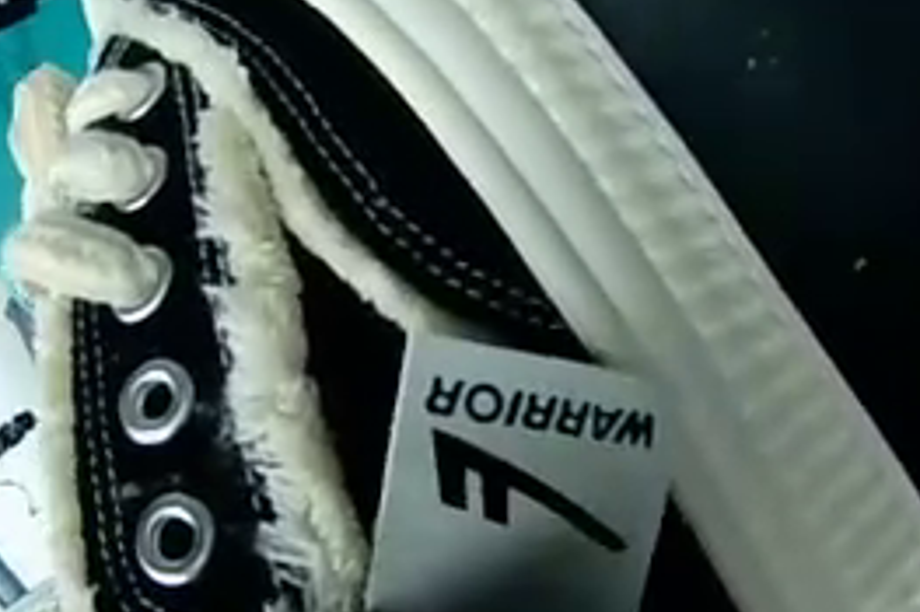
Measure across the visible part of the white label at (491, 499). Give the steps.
True size ≈ 3.5 cm
Opposite edges: (387, 482), (660, 527)
Size in the image = √((660 − 387)² + (527 − 482)²) = 277 px
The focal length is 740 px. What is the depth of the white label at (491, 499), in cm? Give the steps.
Depth = focal length × true size ÷ size in the image = 740 × 3.5 ÷ 277 = 9.4 cm
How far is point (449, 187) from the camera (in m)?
0.100
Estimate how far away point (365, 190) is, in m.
0.101
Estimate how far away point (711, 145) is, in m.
0.098
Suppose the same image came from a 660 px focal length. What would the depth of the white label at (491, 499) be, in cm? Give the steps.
Depth = focal length × true size ÷ size in the image = 660 × 3.5 ÷ 277 = 8.3 cm
